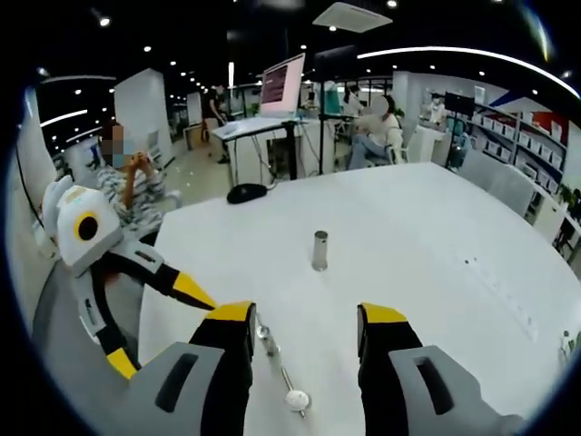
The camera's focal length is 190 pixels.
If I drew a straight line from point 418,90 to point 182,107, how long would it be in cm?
Approx. 662 cm

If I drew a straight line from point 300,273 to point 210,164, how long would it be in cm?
Approx. 348 cm

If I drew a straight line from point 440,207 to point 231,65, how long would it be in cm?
Approx. 570 cm

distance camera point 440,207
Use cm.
Approx. 44 cm

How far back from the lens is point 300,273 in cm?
Approx. 29 cm

